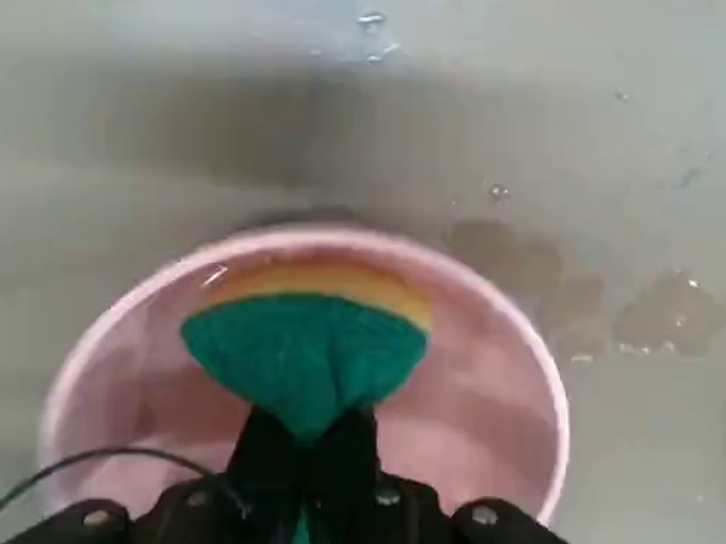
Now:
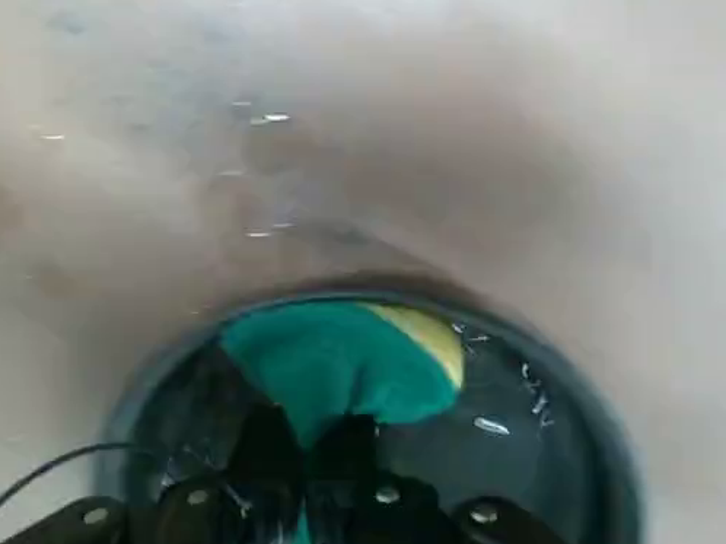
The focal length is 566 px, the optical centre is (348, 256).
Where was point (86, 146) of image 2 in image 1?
out of view
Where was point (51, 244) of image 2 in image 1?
out of view
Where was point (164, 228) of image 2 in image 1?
out of view
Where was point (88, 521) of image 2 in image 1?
on the gripper
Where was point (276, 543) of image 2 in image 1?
moved
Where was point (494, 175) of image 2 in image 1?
out of view
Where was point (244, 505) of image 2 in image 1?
on the gripper
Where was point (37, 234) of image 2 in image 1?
out of view
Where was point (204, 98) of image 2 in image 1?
out of view
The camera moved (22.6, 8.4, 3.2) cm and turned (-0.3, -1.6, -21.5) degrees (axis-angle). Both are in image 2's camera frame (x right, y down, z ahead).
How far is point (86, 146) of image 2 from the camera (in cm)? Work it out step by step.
Same point in image 1: out of view, so can't triangulate
Depth by eye ≈ 16.2 cm
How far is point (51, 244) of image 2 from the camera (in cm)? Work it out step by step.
Same point in image 1: out of view, so can't triangulate
Depth by eye ≈ 17.4 cm
